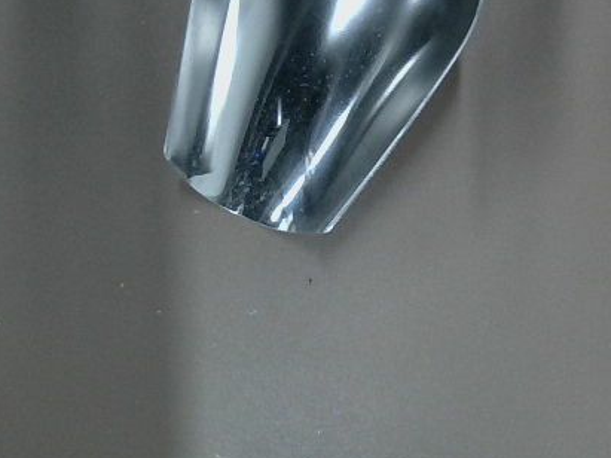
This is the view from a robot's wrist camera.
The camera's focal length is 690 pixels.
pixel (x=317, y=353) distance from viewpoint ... 0.292 m
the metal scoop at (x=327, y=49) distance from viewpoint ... 0.251 m
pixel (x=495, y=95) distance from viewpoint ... 0.278 m
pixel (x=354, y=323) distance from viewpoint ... 0.290 m
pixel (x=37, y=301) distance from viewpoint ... 0.289 m
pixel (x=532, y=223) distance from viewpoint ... 0.284 m
